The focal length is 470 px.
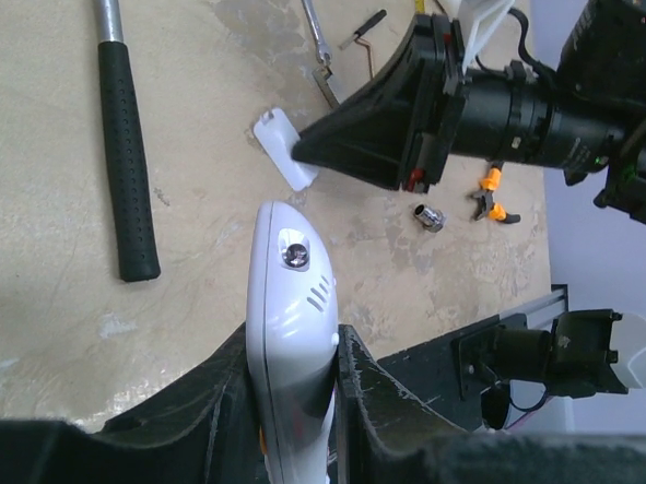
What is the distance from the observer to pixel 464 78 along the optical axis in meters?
0.258

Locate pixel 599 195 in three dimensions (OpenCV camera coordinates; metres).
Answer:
(0.178, -0.030, 0.300)

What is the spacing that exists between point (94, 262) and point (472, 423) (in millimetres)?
461

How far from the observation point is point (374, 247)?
16.67 inches

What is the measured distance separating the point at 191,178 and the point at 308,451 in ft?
0.689

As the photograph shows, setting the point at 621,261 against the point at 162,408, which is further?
the point at 621,261

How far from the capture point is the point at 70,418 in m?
0.235

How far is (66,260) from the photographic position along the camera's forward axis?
23.7cm

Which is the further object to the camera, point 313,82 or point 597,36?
point 313,82

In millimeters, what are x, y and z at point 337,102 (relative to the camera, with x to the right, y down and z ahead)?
(12, -114, 388)

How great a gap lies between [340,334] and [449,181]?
429 millimetres

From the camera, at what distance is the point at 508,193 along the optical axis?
652 mm

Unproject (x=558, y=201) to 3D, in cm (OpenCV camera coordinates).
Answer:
(39.7, -6.8, 78.9)

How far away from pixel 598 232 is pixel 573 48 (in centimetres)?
58.9

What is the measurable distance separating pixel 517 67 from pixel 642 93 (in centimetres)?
7.0

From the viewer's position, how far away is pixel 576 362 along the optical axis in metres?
0.476

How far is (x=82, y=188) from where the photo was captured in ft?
0.805

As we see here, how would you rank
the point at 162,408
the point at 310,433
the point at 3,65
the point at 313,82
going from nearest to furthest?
the point at 162,408 < the point at 310,433 < the point at 3,65 < the point at 313,82

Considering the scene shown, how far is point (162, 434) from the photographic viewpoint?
0.220 feet

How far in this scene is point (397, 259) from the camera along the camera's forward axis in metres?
0.447

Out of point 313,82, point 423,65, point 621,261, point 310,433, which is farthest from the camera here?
point 621,261

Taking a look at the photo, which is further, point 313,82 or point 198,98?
point 313,82

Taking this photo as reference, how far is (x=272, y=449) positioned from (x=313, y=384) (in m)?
0.025
